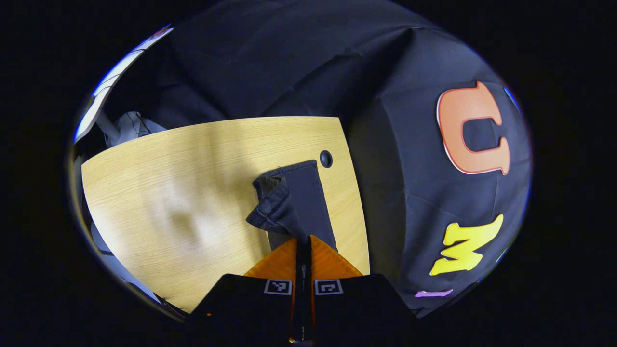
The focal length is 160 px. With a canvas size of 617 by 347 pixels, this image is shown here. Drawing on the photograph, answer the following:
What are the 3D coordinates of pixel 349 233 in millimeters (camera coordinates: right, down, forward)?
(146, 224, 483)

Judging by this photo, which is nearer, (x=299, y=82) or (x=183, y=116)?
(x=299, y=82)

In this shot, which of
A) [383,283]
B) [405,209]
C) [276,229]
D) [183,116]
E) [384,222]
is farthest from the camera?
[183,116]

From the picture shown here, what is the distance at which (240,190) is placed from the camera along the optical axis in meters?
0.26

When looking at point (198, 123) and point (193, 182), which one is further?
point (198, 123)

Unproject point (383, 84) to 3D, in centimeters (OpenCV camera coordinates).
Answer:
(22.9, -31.1, 34.1)

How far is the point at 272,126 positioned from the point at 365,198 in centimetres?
44.3

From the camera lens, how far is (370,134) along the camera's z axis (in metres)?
0.45

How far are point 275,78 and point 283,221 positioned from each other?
57.9 centimetres

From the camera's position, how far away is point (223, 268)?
0.20 metres

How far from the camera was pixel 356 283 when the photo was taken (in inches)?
2.40

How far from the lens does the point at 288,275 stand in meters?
0.08

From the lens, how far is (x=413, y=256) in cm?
41.2

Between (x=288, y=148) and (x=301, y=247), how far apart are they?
0.28 meters

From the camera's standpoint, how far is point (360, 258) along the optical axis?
0.54 metres

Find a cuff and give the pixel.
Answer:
[272,210]

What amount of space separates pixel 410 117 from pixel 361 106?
182mm

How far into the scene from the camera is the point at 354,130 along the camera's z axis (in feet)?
1.68

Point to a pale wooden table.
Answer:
(159, 193)
